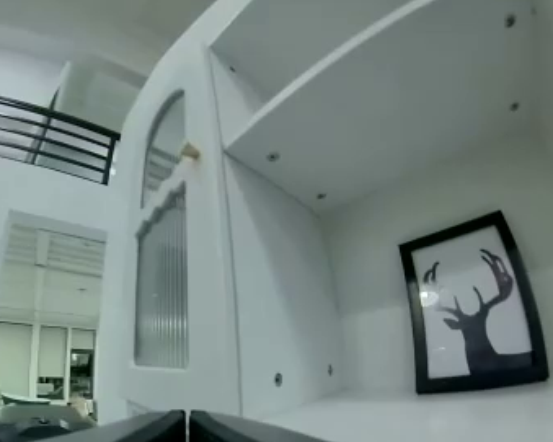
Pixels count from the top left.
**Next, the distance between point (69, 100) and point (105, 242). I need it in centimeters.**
About 267.1 centimeters apart.

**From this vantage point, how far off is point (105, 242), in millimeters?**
Its depth is about 1741 millimeters.

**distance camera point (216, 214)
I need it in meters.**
Point (216, 214) sits about 0.260 meters away.

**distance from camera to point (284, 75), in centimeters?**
55.8 centimeters from the camera.

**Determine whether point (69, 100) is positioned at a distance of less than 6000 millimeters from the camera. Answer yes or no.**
Yes

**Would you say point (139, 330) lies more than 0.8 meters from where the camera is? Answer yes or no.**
No

